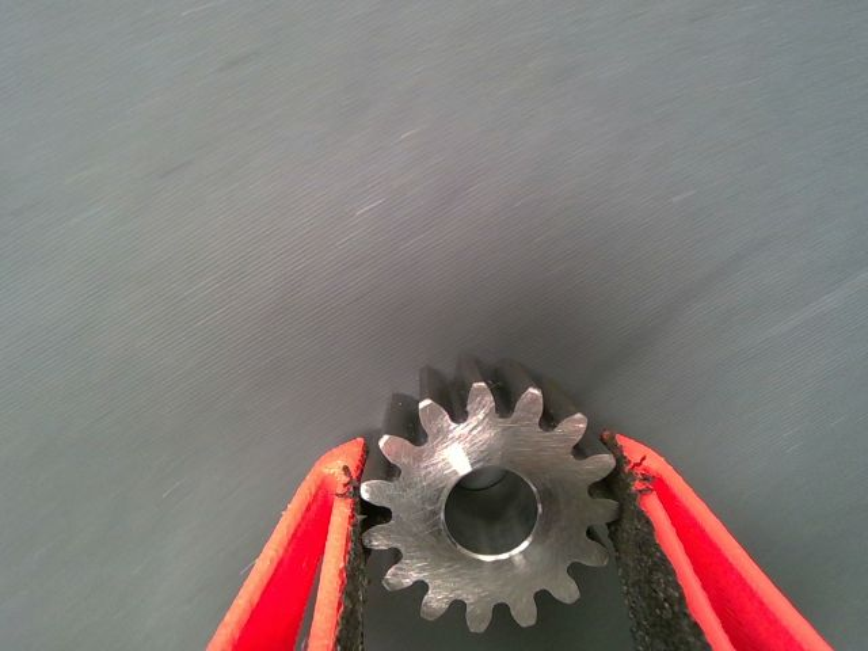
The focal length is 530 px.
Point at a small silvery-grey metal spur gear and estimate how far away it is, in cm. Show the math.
Pixel: (490, 502)
Edge pixels: (387, 424), (568, 565)
Apparent size = √((568 − 387)² + (565 − 424)²) = 229 px
Actual size ≈ 3.6 cm
Depth = focal length × actual size ÷ apparent size = 530 × 3.6 ÷ 229 = 8.3 cm
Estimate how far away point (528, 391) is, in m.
0.080
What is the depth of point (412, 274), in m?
0.098
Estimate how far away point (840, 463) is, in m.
0.107
